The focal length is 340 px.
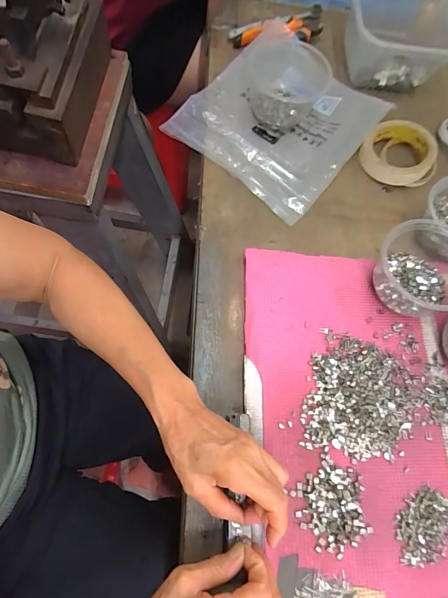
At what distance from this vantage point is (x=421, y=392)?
1.294 ft

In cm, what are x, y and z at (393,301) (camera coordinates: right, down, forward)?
(19.9, 0.8, 42.1)

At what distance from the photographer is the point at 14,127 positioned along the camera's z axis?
46.5cm

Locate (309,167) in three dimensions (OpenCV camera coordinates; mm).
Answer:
(119, -179, 519)

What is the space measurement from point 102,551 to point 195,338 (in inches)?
12.30

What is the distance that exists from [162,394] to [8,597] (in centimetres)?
35.0

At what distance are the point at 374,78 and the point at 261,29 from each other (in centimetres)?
18.6

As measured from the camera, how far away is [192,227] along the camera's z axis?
126.5 cm

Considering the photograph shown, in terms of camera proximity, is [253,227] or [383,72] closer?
[253,227]

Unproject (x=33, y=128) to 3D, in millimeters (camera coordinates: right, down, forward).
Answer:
(-251, -217, 464)

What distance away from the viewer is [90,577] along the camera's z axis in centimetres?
38.4

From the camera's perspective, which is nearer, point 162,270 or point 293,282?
point 293,282

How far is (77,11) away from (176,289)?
2.494 feet

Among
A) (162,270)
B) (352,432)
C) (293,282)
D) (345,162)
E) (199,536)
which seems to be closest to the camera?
(199,536)

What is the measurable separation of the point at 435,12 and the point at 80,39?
57.0 cm

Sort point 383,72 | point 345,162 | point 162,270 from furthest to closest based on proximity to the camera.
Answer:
point 162,270 > point 383,72 > point 345,162

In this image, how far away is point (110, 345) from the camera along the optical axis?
0.318 m

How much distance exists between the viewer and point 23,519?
0.399m

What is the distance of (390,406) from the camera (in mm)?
379

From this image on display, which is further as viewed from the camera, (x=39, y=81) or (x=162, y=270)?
(x=162, y=270)

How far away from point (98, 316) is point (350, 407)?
28.3 centimetres

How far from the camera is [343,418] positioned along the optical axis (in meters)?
0.367

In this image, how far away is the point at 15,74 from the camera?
43.3 cm
